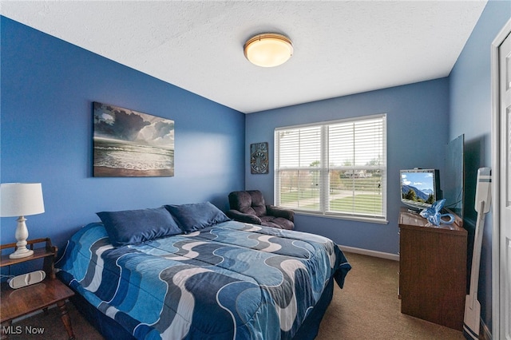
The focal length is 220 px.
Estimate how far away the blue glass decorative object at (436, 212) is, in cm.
207.6
